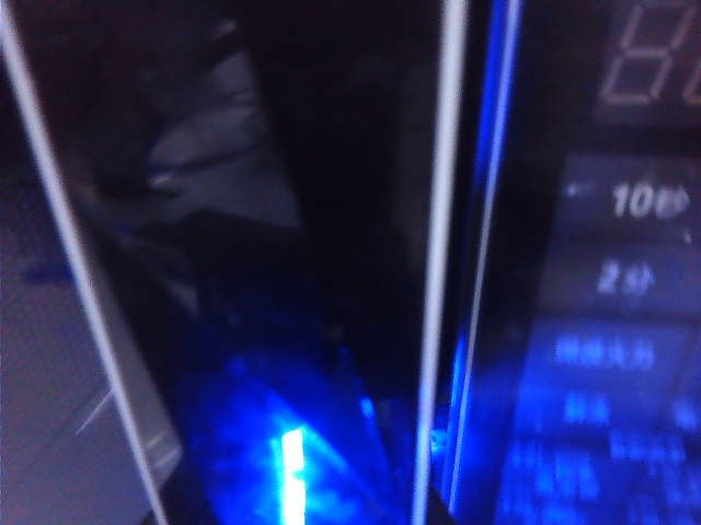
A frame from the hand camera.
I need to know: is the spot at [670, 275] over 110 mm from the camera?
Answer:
no
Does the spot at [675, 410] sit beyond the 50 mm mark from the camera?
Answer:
yes
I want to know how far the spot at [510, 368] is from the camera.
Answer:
Roughly 99 mm from the viewpoint.
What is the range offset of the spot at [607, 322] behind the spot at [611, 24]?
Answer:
22 mm.
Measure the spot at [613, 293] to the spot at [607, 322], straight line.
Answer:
Straight line: 6 mm.
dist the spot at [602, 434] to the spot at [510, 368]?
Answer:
Roughly 26 mm in a straight line.
